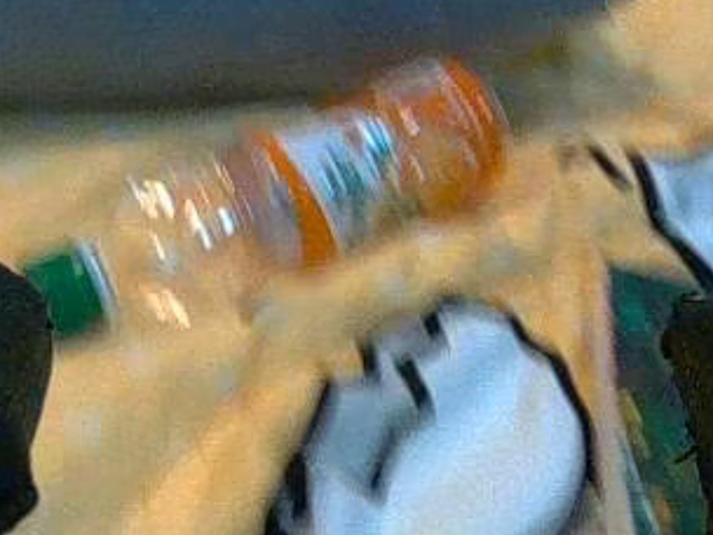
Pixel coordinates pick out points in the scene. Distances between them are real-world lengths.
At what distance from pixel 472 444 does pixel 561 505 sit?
3.1 cm

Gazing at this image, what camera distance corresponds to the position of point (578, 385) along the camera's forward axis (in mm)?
310

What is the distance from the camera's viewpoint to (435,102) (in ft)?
1.21

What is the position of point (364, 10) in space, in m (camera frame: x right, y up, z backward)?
(0.003, 0.105, -0.386)

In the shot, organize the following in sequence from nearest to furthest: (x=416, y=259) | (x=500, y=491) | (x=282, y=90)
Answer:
(x=500, y=491) < (x=416, y=259) < (x=282, y=90)

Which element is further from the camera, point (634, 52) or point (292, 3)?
point (634, 52)

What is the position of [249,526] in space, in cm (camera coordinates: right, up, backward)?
(-3.1, -7.4, -27.2)

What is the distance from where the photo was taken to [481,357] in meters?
0.32

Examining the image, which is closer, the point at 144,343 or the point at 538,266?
the point at 144,343

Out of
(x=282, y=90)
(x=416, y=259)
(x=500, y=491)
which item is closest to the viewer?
(x=500, y=491)

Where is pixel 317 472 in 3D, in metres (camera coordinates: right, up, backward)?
(-0.012, -0.061, -0.285)

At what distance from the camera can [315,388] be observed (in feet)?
0.99

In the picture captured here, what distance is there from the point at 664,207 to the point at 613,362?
0.264 ft

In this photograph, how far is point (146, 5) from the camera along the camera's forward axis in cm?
36.0

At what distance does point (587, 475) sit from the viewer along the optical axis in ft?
0.94

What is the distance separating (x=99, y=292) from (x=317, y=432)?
0.09m

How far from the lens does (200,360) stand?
29.8cm

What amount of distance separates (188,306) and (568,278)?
5.28 inches

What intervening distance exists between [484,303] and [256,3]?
14.9cm

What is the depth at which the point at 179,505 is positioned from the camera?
0.888 ft

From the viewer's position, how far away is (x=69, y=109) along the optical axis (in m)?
0.39

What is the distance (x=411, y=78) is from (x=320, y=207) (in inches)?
2.96

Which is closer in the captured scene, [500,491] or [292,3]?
[500,491]
